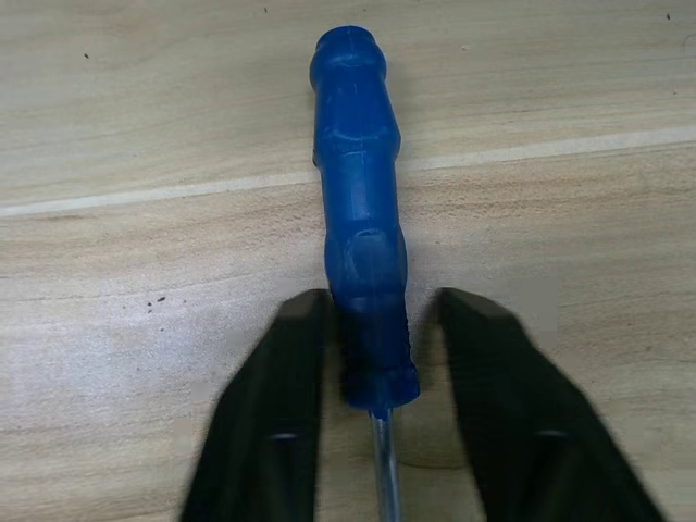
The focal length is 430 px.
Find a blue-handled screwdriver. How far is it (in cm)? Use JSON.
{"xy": [356, 131], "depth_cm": 9.4}
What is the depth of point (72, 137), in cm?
11.9
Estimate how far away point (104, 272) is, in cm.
11.2
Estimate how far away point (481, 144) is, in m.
0.115
